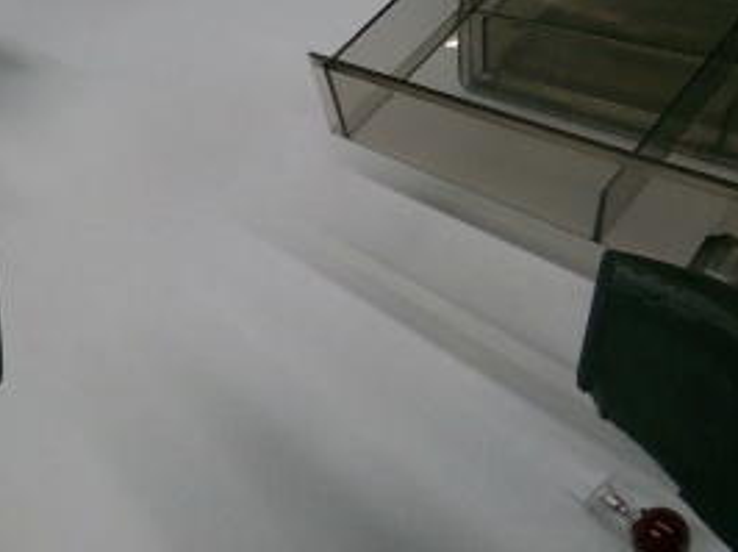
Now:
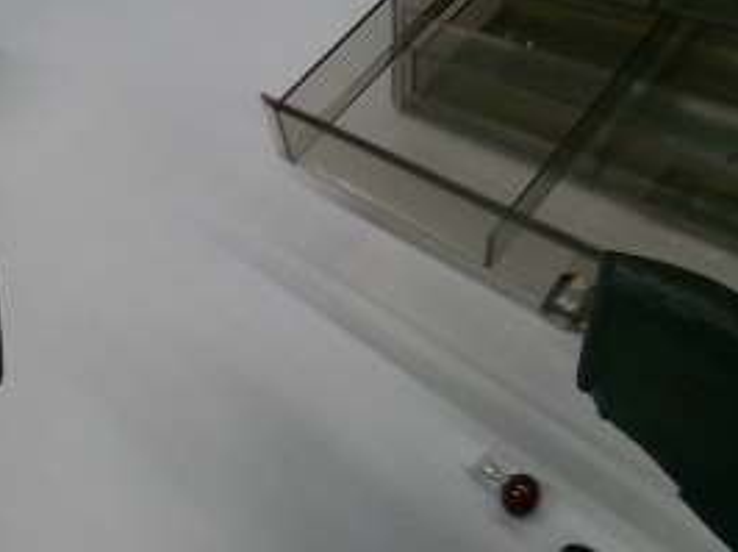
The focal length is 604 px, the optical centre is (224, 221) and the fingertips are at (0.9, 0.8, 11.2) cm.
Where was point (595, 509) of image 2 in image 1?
out of view
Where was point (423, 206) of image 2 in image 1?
[510, 168]
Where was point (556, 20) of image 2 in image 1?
out of view
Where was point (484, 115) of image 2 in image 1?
[572, 83]
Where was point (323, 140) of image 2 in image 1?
[388, 102]
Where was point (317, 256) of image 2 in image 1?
[377, 249]
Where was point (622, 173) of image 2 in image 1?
out of view
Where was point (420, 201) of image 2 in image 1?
[507, 161]
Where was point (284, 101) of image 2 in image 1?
[338, 57]
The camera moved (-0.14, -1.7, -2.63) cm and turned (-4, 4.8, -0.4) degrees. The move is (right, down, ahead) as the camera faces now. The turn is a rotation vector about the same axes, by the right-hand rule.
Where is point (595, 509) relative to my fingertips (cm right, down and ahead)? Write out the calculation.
Match in image 1: out of view, so can't triangulate
Depth by eye ≈ 15.4 cm
Right of the camera ≈ 9.6 cm
Down from the camera ≈ 7.4 cm
Offset = (right, down, depth) - fingertips = (9.6, 7.4, 15.4) - (0.9, 0.8, 11.2) = (8.7, 6.6, 4.2) cm
Is that point where the fingertips would close? no
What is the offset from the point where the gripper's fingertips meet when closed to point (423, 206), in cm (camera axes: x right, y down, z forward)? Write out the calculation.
Match in image 1: (510, 168)
Lens distortion: small
Without the rotation = (510, 168) rotated by (4, -4.8, 0.4) degrees = (453, 130)
Parallax in y = 130 - 206 = -76 px
Pixels from centre = 130 - 221 = -91 px
Depth = (focal length * move down - pixels from centre * move ahead) / parallax = (604 * (-1.7) - (-91) * (-2.63)) / (-76) = (-1026.8 - 239.33) / (-76) = -1266.13 / (-76) = 16.7 cm
Right of the camera = (x - centre x) * depth / focal length = (423 - 224) * 16.7 / 604 = 5.5 cm
Down from the camera = (y - centre y) * depth / focal length = (206 - 221) * 16.7 / 604 = -0.4 cm
Offset = (right, down, depth) - fingertips = (5.5, -0.4, 16.7) - (0.9, 0.8, 11.2) = (4.6, -1.2, 5.5) cm
Is that point where the fingertips would close? no
